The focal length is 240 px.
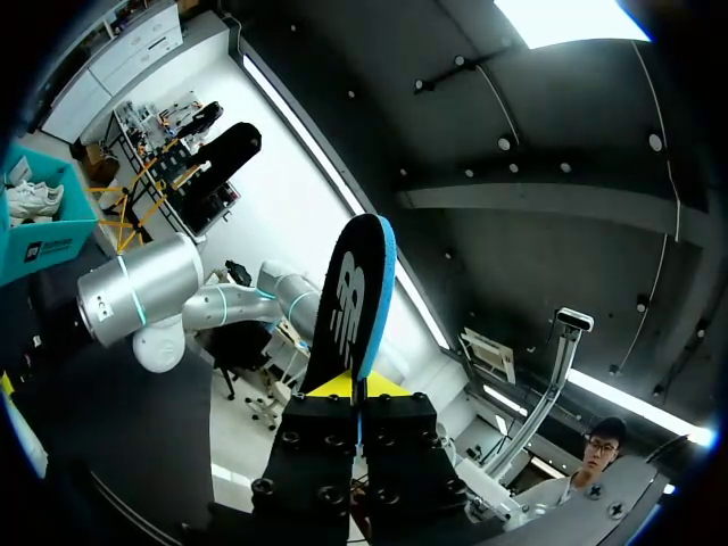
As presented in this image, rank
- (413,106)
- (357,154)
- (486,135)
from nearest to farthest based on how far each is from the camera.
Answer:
(486,135) → (413,106) → (357,154)

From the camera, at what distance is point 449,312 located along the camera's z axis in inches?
161.16

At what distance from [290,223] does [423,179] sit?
5.967ft

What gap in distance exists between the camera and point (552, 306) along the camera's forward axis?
2.301 metres

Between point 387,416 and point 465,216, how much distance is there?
126.43 inches

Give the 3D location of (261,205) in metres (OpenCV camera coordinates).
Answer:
(-1.303, -0.950, 2.809)

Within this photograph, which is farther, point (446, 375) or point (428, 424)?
point (446, 375)

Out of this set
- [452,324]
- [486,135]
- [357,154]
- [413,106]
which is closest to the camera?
[486,135]

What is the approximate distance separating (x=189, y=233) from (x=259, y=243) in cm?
100.3

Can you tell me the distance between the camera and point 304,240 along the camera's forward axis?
317.5cm

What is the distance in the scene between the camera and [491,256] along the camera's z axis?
287.0 cm

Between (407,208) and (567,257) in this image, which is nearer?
(567,257)

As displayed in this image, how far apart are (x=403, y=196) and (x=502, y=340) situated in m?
2.800

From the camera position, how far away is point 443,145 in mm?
2250

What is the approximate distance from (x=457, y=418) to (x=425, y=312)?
3.363 meters

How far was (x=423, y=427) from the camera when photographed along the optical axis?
0.241ft

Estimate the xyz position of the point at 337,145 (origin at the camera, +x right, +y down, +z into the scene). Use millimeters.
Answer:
(-322, -1739, 2769)

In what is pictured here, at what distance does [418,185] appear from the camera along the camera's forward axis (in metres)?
2.773

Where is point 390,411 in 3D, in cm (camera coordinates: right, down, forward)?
(1.0, 4.7, 7.6)

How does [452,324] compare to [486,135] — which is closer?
[486,135]

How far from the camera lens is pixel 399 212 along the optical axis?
130.11 inches

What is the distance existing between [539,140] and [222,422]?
11.533 ft

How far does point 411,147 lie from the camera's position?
2661 millimetres
